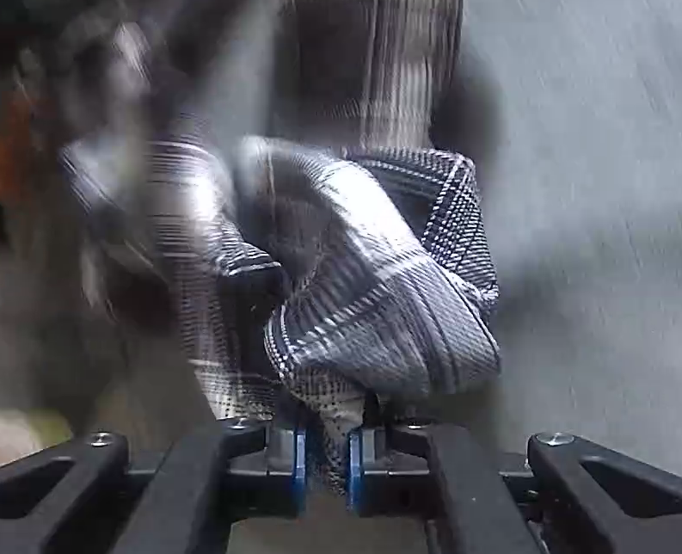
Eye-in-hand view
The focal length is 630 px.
Estimate depth: the spot at (526, 251). (in centimeters)

18.5

Order the spot at (512, 339) and the spot at (382, 325) by distance to the camera: which is closest?

spot at (382, 325)

Distance of the spot at (470, 494) from the lens in centimeters?

7.5

whats closer to the camera the spot at (618, 357) or the spot at (11, 535)

spot at (11, 535)

How far back from the lens is the spot at (600, 208) in centimeters?

17.1

